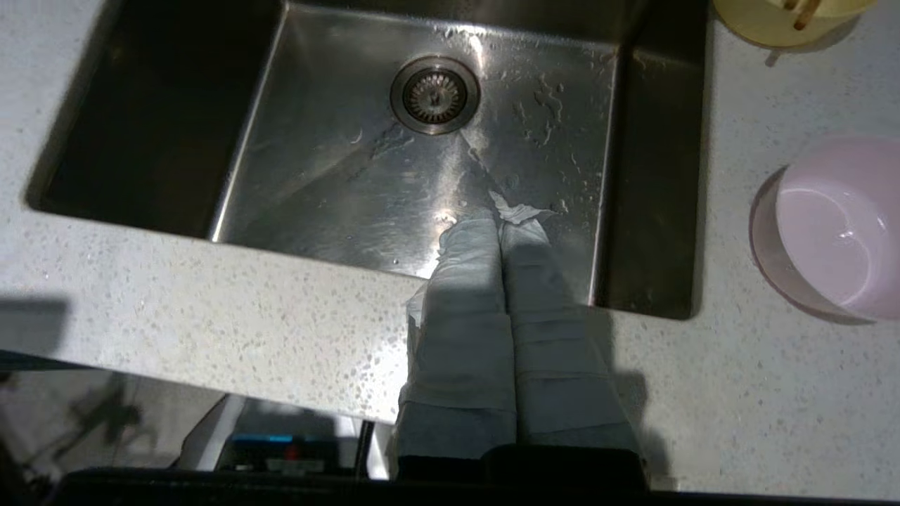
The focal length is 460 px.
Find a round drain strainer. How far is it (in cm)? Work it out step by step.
Pixel: (436, 85)
Endpoints: (391, 95), (478, 95)
Span in pixels = 478 - 391 = 87 px
Actual span ~ 11.9 cm
Depth = focal length * actual span / span in pixels = 460 * 11.9 / 87 = 62.9 cm
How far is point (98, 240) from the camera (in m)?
0.330
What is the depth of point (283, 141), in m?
0.608
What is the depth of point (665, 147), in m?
0.420
